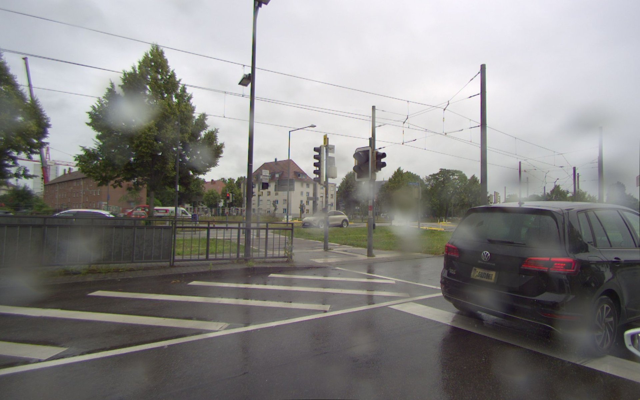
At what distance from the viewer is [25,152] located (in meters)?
24.7

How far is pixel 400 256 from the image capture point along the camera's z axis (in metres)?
9.48

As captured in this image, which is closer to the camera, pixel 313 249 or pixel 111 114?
pixel 313 249

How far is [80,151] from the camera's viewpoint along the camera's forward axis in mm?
25380

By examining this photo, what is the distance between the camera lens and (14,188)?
7623 cm

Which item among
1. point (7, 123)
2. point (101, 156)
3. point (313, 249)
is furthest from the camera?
point (101, 156)

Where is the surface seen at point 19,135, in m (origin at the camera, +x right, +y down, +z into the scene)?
(-22.60, -4.77, 24.46)

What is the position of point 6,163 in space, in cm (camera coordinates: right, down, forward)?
(-2315, -273, 2406)

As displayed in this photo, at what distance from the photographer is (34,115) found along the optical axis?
2389 cm

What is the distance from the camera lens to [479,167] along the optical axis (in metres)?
16.7

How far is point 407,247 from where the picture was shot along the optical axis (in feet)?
37.2

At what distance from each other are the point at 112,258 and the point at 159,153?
2544 cm

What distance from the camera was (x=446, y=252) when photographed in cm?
376

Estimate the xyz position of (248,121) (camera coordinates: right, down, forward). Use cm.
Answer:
(-181, -188, 798)

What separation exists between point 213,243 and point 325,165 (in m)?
5.11

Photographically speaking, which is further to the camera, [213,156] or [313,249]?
[213,156]

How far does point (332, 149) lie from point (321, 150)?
1.92ft

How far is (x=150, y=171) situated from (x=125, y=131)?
3.69m

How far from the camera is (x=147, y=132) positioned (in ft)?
78.0

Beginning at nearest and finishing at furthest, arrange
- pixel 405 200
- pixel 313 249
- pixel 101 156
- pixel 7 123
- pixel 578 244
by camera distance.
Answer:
pixel 578 244 → pixel 313 249 → pixel 7 123 → pixel 101 156 → pixel 405 200

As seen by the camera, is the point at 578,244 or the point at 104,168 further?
the point at 104,168

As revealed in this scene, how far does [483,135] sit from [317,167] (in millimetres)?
9762

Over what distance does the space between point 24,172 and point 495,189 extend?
42.4m
